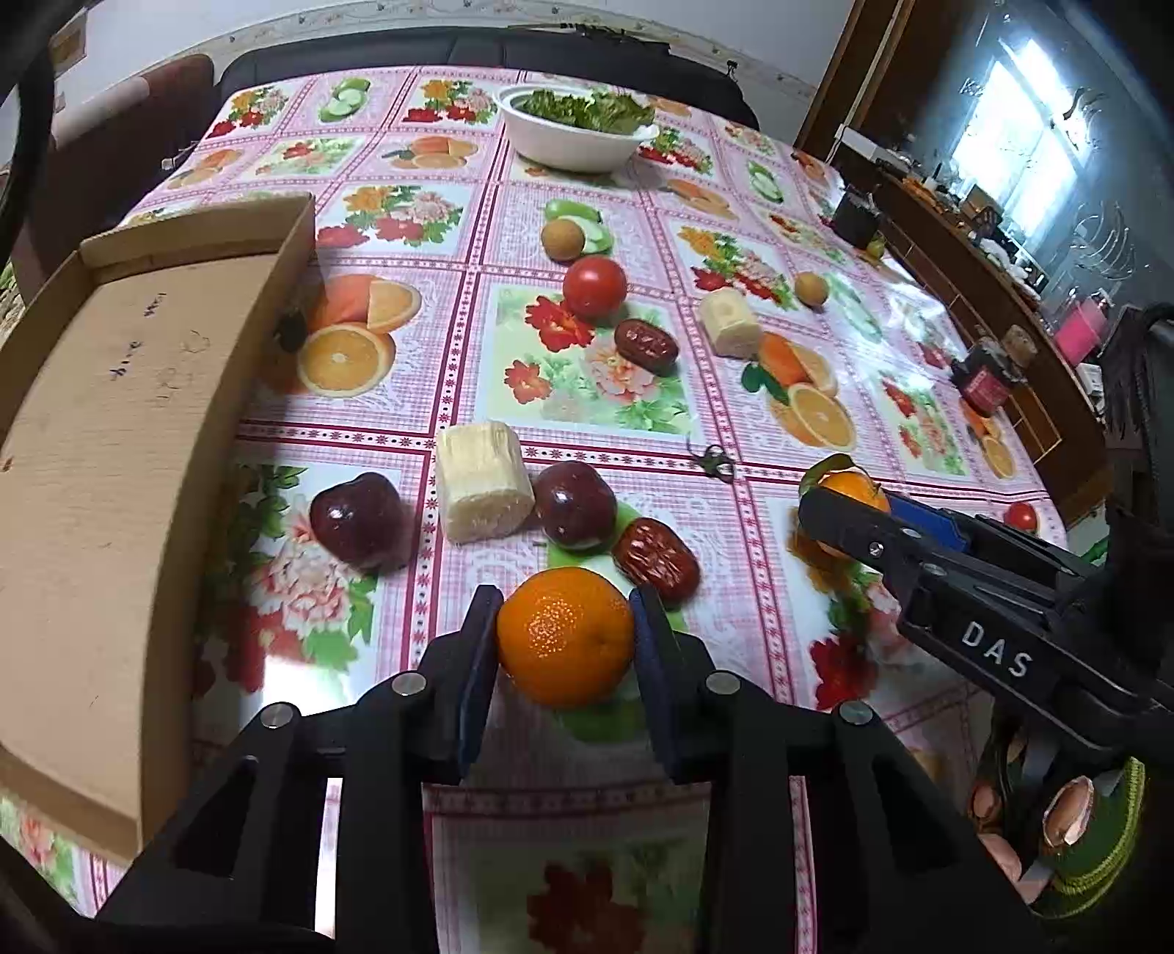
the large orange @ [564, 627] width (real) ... 33mm
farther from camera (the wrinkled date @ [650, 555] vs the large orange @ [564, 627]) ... the wrinkled date
